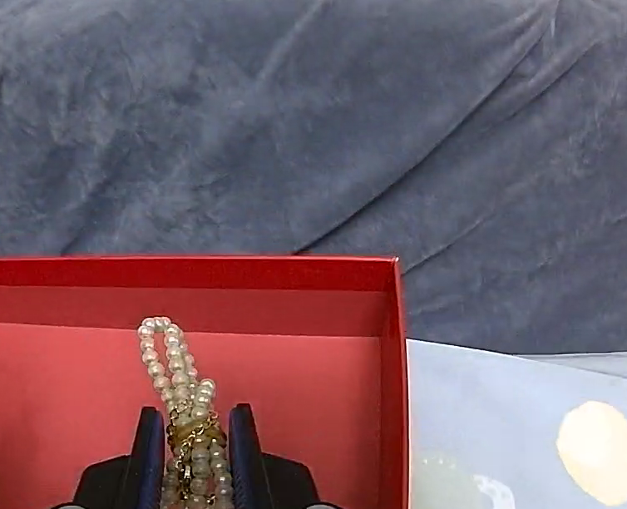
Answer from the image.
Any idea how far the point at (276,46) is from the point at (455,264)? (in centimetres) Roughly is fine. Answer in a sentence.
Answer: The real-world distance between the point at (276,46) and the point at (455,264) is approximately 34 centimetres.
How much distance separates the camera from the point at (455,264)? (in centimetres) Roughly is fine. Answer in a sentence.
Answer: The distance between the lens and the point at (455,264) is 64 centimetres.
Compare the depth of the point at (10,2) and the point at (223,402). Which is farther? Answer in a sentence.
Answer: Between the point at (10,2) and the point at (223,402), the object deeper in the scene is the point at (10,2).
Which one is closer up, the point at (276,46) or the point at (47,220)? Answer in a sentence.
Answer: In the comparison between the point at (276,46) and the point at (47,220), the closer to the camera is the point at (276,46).
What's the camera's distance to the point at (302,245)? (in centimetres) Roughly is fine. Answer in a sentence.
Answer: The point at (302,245) is at a depth of 65 centimetres.
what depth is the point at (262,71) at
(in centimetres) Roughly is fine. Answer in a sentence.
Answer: The point at (262,71) sits 54 centimetres from the camera.
